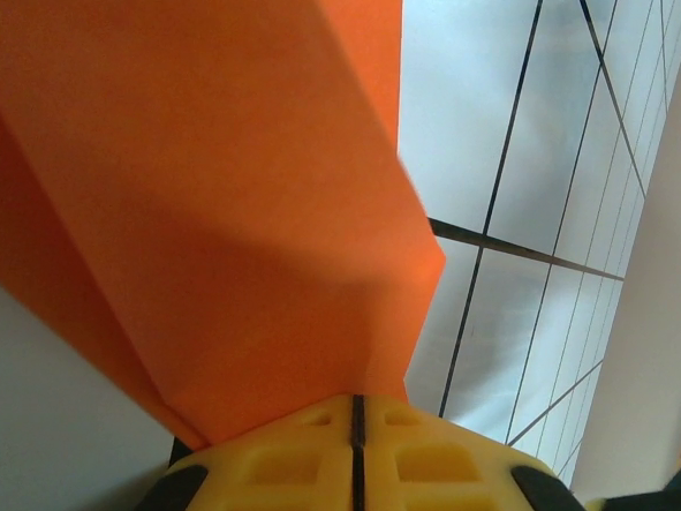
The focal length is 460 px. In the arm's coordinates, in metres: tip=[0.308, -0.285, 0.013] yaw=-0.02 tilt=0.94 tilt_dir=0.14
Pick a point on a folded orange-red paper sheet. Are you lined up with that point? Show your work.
Folded orange-red paper sheet: at (216, 178)
Going straight down, the gripper lands at: (344, 408)
Gap right in the picture: about -0.025 m
Gap up in the picture: about 0.053 m
Picture right, in the arm's axes = (cos(yaw), sin(yaw)) = (cos(-0.02), sin(-0.02)) = (1.000, -0.020)
Picture up, in the arm's axes = (-sin(yaw), cos(yaw)) = (0.020, 1.000)
Move = gap right * picture right + gap up * picture up = -0.025 * (1.000, -0.020) + 0.053 * (0.020, 1.000) = (-0.024, 0.053) m
Goal = tip + move = (0.308, -0.285) + (-0.024, 0.053) = (0.284, -0.232) m
Length of the move = sqrt((-0.024)^2 + 0.053^2) = 0.058 m
Lined up (within 0.02 m)? 0.058 >= 0.02, so no
